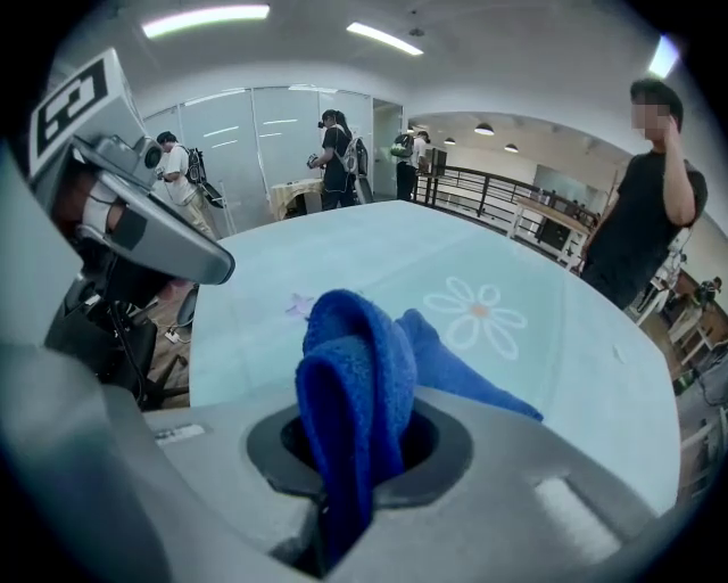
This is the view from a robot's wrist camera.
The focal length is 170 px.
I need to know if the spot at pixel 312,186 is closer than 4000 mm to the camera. Yes
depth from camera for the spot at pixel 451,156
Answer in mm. 5010 mm, roughly.
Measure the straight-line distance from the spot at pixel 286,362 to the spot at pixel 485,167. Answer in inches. About 290.8 in apart.
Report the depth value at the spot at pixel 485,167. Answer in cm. It's 438.9 cm away.
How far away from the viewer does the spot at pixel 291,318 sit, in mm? Approximately 203 mm.
